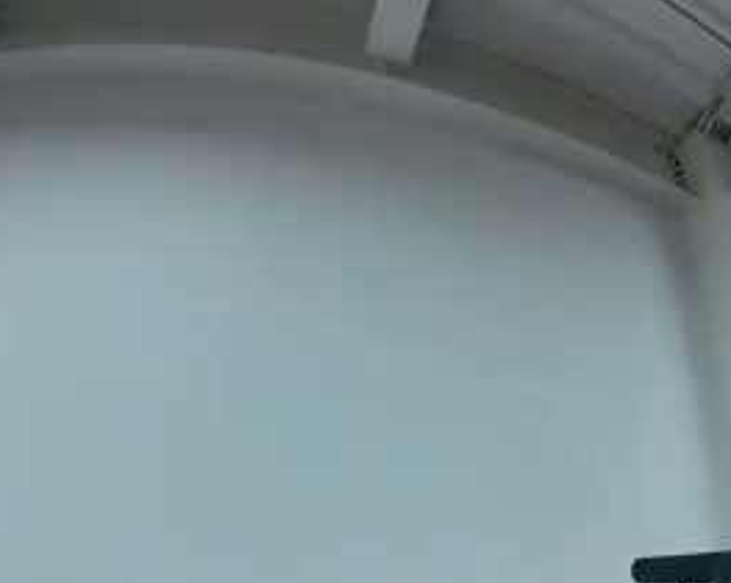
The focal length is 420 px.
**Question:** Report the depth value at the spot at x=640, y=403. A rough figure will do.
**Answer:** Roughly 97 centimetres.

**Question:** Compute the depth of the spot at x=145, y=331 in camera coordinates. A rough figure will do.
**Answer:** Roughly 95 centimetres.

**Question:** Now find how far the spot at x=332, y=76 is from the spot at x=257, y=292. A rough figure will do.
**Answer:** Roughly 80 centimetres.

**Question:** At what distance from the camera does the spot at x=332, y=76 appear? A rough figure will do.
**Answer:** Roughly 141 centimetres.

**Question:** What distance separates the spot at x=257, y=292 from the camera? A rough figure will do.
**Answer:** Roughly 103 centimetres.

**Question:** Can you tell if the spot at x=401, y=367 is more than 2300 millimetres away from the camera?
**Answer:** No.

